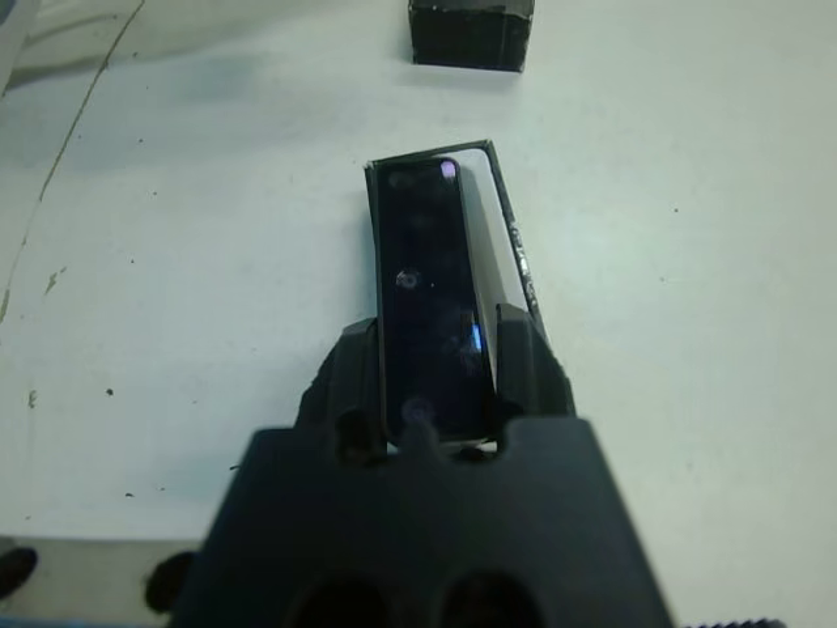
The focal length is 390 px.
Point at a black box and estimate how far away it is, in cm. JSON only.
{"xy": [463, 33], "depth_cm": 17.6}
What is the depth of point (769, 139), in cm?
17.1
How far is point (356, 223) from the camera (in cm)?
16.5
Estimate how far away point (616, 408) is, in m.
0.138
